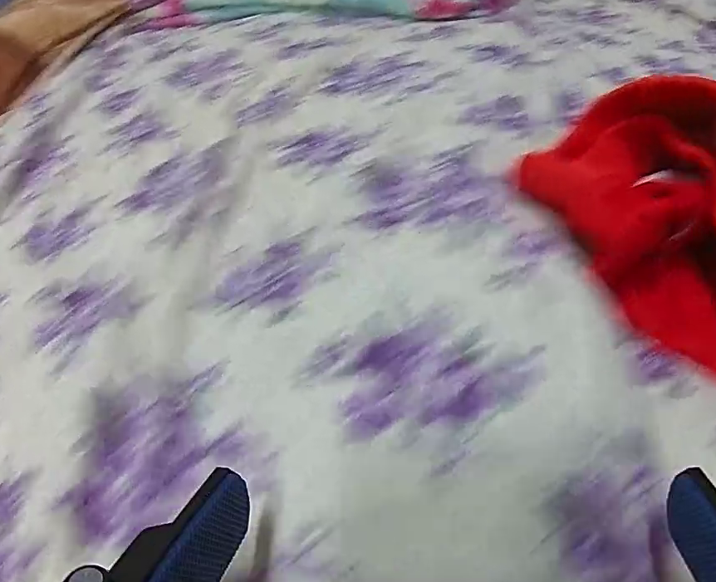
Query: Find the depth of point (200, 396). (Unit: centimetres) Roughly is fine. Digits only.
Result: 16
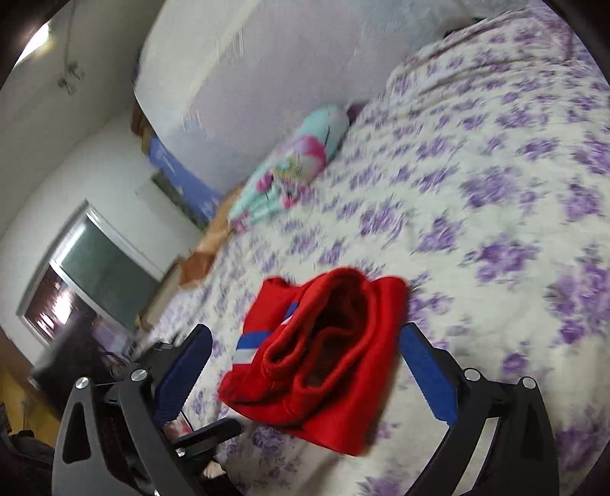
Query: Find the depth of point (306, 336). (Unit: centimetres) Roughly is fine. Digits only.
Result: 16
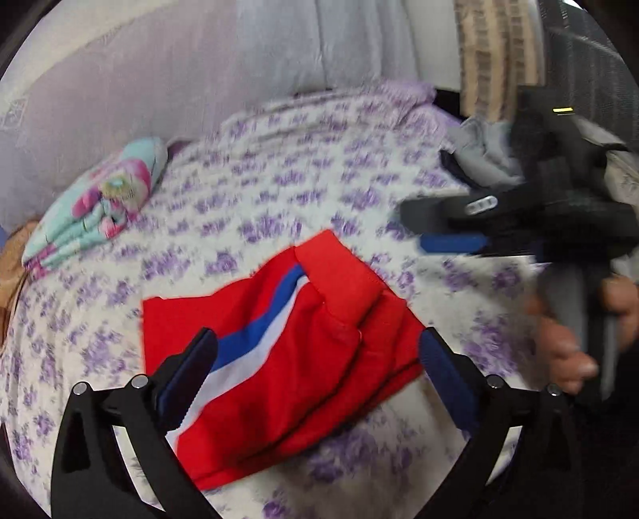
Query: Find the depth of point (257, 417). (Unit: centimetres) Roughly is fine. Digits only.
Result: 13
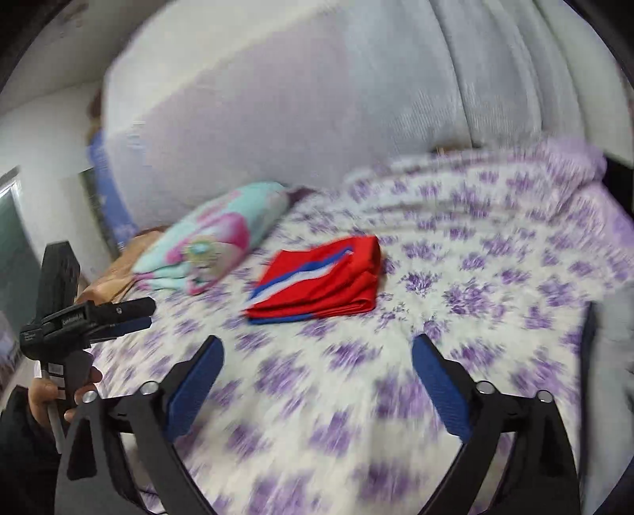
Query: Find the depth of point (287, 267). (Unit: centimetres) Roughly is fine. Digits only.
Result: 45
